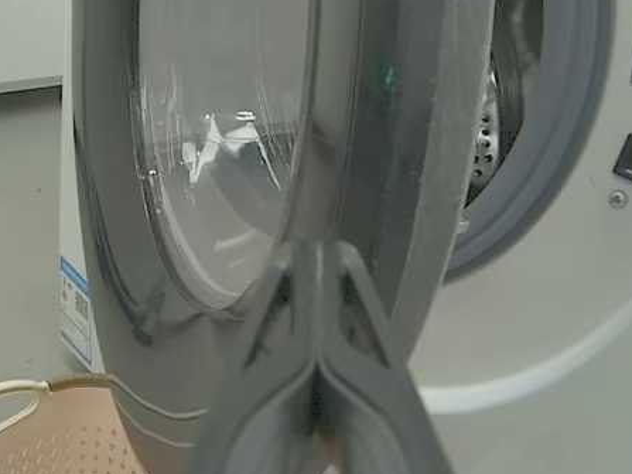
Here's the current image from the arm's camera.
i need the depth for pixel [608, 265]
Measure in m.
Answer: 0.329 m
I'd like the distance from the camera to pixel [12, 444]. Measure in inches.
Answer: 20.1 in
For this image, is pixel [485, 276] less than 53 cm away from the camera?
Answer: Yes
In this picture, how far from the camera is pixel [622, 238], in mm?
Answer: 322 mm
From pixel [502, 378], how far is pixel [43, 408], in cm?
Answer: 35.4 cm
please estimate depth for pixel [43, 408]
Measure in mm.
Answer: 527 mm
